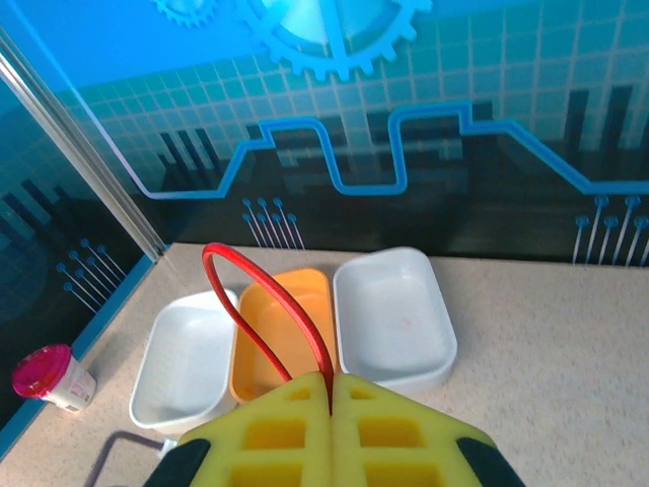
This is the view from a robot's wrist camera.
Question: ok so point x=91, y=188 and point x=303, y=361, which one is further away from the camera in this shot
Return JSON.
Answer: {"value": "point x=91, y=188"}

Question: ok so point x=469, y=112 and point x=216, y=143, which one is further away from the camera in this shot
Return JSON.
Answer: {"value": "point x=216, y=143"}

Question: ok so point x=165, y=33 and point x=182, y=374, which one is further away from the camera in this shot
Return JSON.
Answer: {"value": "point x=182, y=374"}

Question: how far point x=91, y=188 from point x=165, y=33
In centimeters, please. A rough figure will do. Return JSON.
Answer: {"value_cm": 44}

